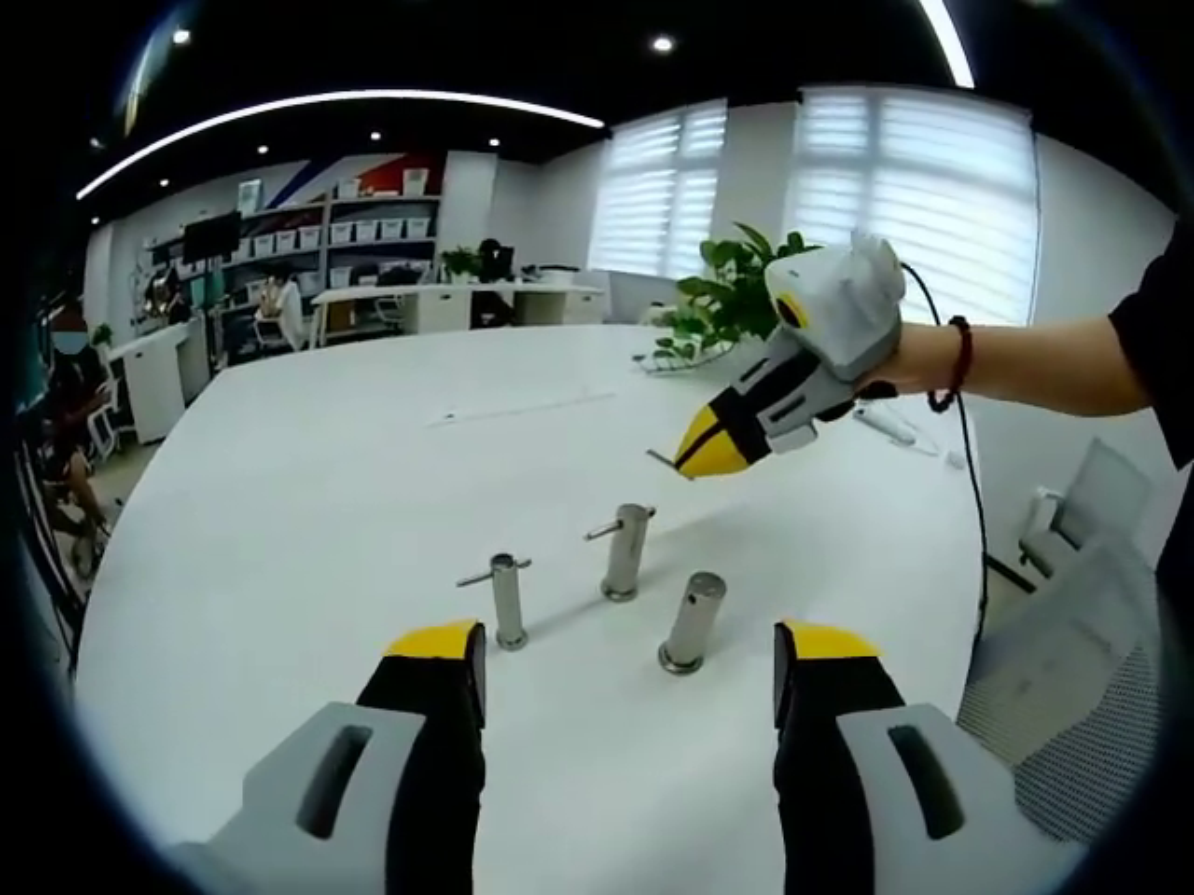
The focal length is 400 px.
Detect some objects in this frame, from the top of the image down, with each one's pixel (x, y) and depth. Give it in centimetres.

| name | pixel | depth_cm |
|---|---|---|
| white storage box | [415, 181] | 358.6 |
| white storage box | [416, 228] | 389.5 |
| white storage box | [364, 230] | 348.1 |
| green potted plant | [461, 263] | 288.1 |
| white storage box | [310, 284] | 331.2 |
| white desk | [428, 308] | 245.1 |
| green potted plant | [719, 310] | 79.5 |
| metal cylindrical pin | [625, 554] | 23.2 |
| metal cylindrical pin | [683, 651] | 19.6 |

